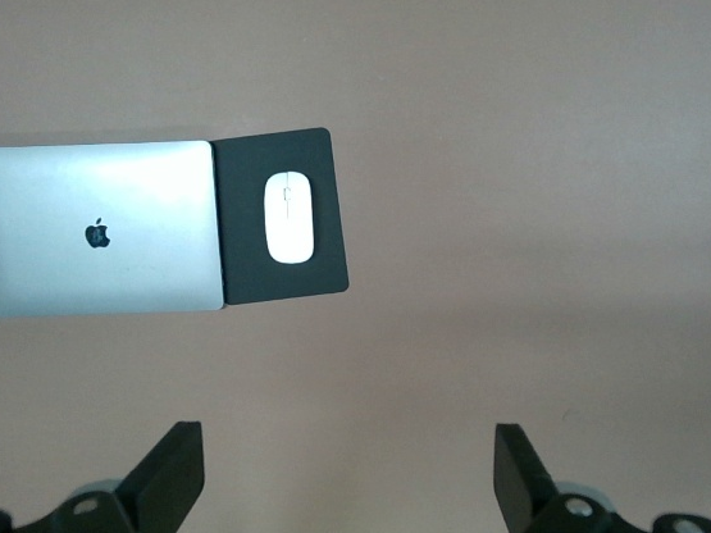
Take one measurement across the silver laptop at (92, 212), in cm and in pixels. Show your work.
True size ≈ 20.9 cm
Edges: (91, 146), (96, 313)
Apparent size = √((96 − 91)² + (313 − 146)²) = 167 px
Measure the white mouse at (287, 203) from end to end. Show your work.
True size ≈ 11.3 cm
Edges: (286, 172), (291, 262)
Apparent size = √((291 − 286)² + (262 − 172)²) = 90 px
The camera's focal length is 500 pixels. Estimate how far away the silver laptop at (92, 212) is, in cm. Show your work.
Distance = focal length × true size / apparent size = 500 × 20.9 / 167 = 62.6 cm
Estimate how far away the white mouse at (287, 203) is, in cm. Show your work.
Distance = focal length × true size / apparent size = 500 × 11.3 / 90 = 62.8 cm
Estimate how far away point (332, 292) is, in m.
0.641
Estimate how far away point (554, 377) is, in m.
0.666
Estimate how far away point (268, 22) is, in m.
0.594
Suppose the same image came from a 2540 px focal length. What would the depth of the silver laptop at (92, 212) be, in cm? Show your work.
Distance = focal length × true size / apparent size = 2540 × 20.9 / 167 = 317.9 cm
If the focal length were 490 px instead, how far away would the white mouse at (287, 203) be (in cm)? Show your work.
Distance = focal length × true size / apparent size = 490 × 11.3 / 90 = 61.5 cm
